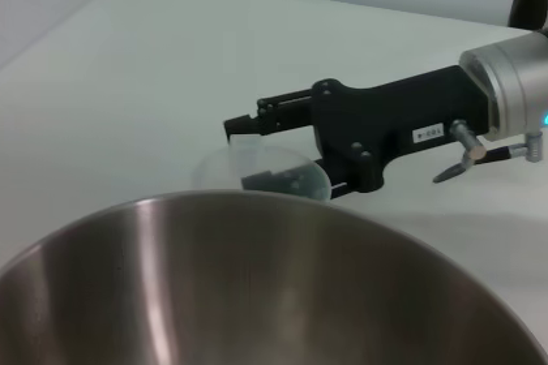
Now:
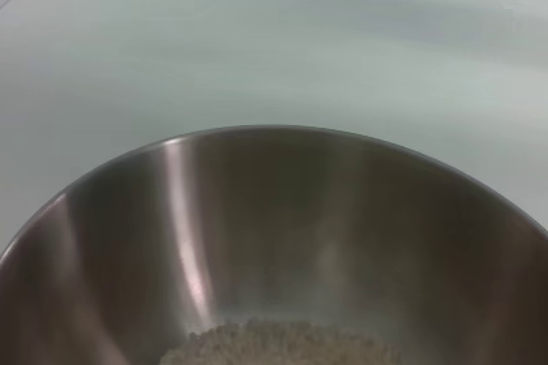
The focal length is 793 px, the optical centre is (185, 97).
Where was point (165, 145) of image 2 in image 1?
[138, 205]
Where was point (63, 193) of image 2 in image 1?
[38, 244]
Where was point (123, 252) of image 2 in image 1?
[93, 309]
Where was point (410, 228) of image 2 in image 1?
[373, 298]
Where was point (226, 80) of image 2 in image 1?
[203, 155]
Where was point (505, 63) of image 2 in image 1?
hidden
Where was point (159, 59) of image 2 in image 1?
[140, 133]
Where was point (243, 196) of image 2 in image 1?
[213, 260]
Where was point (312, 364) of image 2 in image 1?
out of view
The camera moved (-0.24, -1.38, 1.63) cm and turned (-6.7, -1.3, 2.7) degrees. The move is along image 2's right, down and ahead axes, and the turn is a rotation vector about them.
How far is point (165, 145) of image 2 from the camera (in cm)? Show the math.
In image 1: (138, 205)
Lens distortion: small
Without the rotation = (138, 205) rotated by (6.7, 1.3, -2.7) degrees = (159, 113)
Shift in y = 113 - 145 = -32 px
Pixels from centre = 113 - 97 = 16 px
Depth = (focal length * move down - pixels from centre * move ahead) / shift = (793 * (-1.38) - 16 * 1.63) / (-32) = (-1094.34 - 26.08) / (-32) = -1120.42 / (-32) = 35.0 cm
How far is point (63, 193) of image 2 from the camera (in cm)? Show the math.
In image 1: (38, 244)
Lens distortion: small
Without the rotation = (38, 244) rotated by (6.7, 1.3, -2.7) degrees = (63, 156)
Shift in y = 156 - 193 = -37 px
Pixels from centre = 156 - 97 = 59 px
Depth = (focal length * move down - pixels from centre * move ahead) / shift = (793 * (-1.38) - 59 * 1.63) / (-37) = (-1094.34 - 96.17) / (-37) = -1190.51 / (-37) = 32.2 cm
